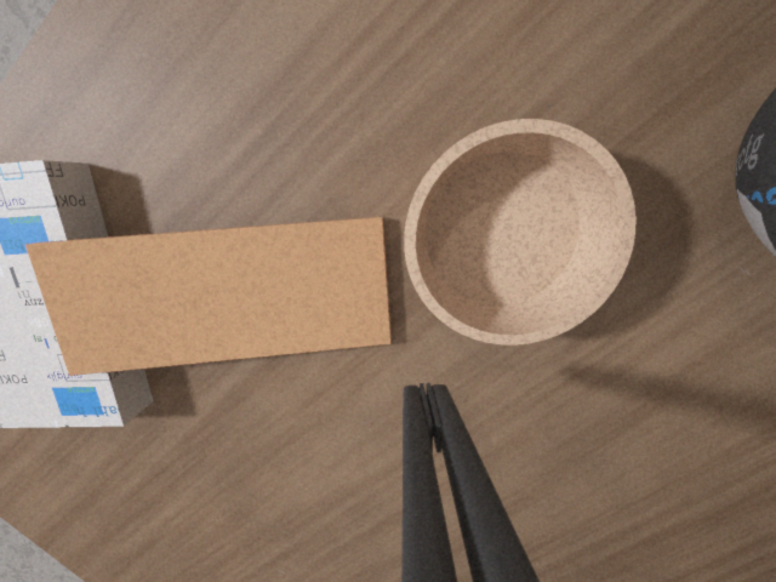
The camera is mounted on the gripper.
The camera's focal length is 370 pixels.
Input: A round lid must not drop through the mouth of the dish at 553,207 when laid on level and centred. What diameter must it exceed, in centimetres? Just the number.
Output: 7
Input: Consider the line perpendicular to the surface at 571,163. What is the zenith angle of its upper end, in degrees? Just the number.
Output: 79
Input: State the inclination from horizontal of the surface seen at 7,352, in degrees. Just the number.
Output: 0
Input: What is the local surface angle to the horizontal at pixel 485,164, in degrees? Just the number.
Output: 1
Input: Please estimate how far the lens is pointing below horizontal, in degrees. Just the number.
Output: 73
